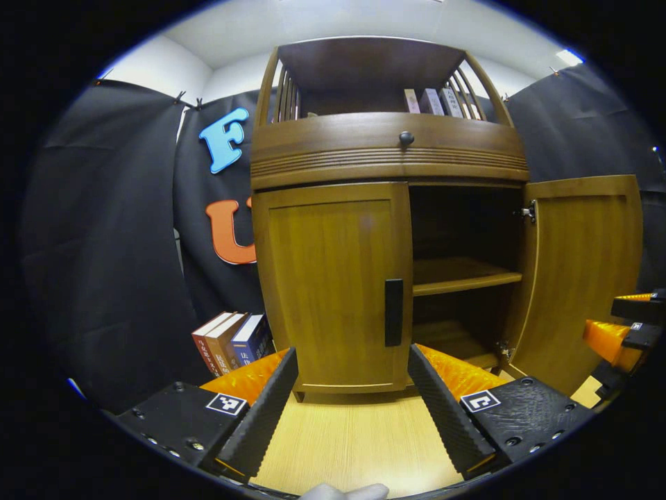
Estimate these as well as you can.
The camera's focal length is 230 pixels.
the shelf near (463, 274) z distance from camera:
412 mm
point-to-point distance the spot at pixel (347, 102)–the spot at pixel (365, 189):
590 mm
the spot at pixel (479, 156) camera depth:
301 mm
